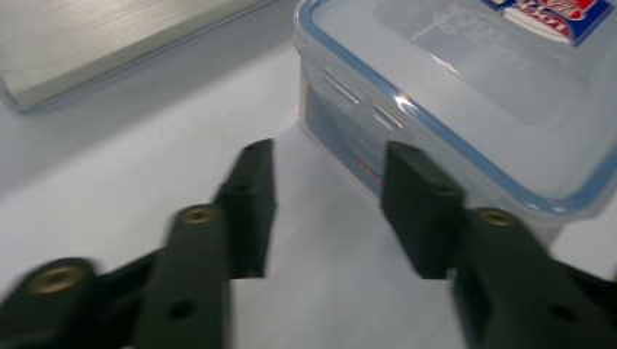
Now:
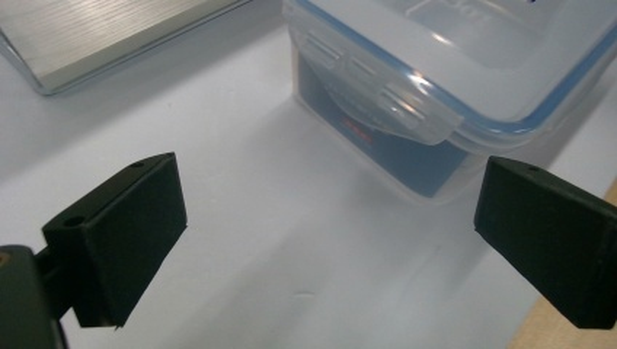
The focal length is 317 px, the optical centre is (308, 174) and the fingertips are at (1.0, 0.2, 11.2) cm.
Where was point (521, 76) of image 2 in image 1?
[565, 138]
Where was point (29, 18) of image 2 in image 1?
[6, 22]
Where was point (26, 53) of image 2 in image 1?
[2, 64]
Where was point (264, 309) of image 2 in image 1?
out of view
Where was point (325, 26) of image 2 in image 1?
[343, 65]
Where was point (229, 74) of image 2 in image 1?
[228, 95]
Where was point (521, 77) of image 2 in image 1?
[565, 140]
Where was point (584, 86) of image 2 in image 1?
out of view
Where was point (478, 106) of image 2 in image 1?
[517, 173]
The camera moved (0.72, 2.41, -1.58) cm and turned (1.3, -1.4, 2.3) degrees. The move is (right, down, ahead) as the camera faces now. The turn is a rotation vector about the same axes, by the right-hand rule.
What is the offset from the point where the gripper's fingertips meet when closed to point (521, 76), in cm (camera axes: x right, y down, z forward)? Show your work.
Match in image 1: (565, 138)
Lens distortion: small
Corrected for the turn = (565, 138) rotated by (-1.3, 1.4, -2.3) degrees = (576, 134)
Disparity in y = 134 − 76 = 58 px
Pixels from centre = 134 − 174 = -40 px
Depth = (focal length × move down − pixels from centre × move ahead) ÷ disparity = (317 × 2.41 − (-40) × (-1.58)) ÷ 58 = (763.97 − 63.2) ÷ 58 = 700.77 ÷ 58 = 12.1 cm
Right of the camera = (x − centre x) × depth ÷ focal length = (521 − 308) × 12.1 ÷ 317 = 8.1 cm
Down from the camera = (y − centre y) × depth ÷ focal length = (76 − 174) × 12.1 ÷ 317 = -3.7 cm
From the fingertips = (right, down, depth) − fingertips = (8.1, -3.7, 12.1) − (1.0, 0.2, 11.2) = (7.1, -3.9, 0.9) cm
Between the fingers? no
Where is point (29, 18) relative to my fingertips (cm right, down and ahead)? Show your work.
Match in image 1: (6, 22)
Lens distortion: small
Corrected for the turn = (6, 22) rotated by (-1.3, 1.4, -2.3) degrees = (18, 46)
Disparity in y = 46 − 18 = 28 px
Pixels from centre = 46 − 174 = -128 px
Depth = (focal length × move down − pixels from centre × move ahead) ÷ disparity = (317 × 2.41 − (-128) × (-1.58)) ÷ 28 = (763.97 − 202.24) ÷ 28 = 561.73 ÷ 28 = 20.1 cm
Right of the camera ≈ -17.8 cm
Down from the camera ≈ -10.0 cm
From the fingertips = (right, down, depth) − fingertips = (-17.8, -10.0, 20.1) − (1.0, 0.2, 11.2) = (-18.8, -10.2, 8.9) cm
Between the fingers? no
